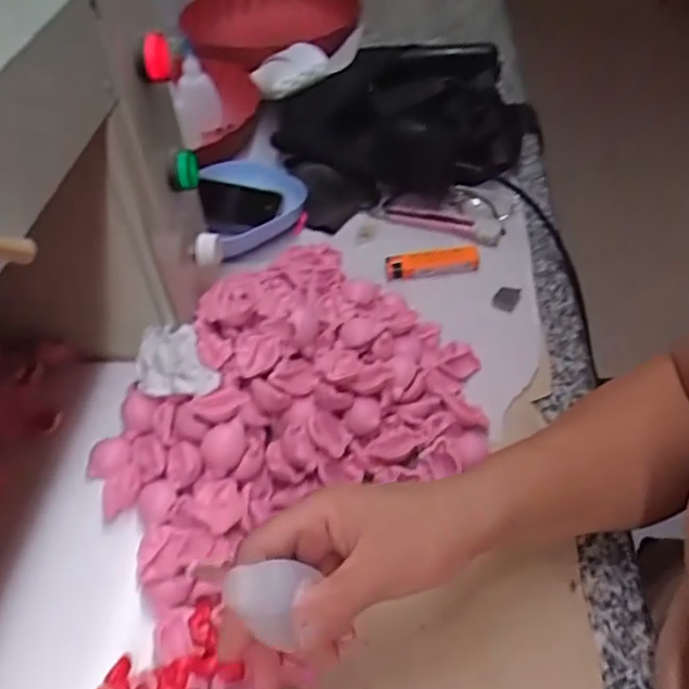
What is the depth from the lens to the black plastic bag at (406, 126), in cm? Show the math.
Edges: (272, 144), (500, 69)
Actual size parallel to the image plane ≈ 25.2 cm
Size in the image = sqrt((500 - 272)^2 + (144 - 69)^2) = 240 px
Focal length ≈ 670 px
Distance = focal length * actual size / size in the image = 670 * 25.2 / 240 = 70.3 cm
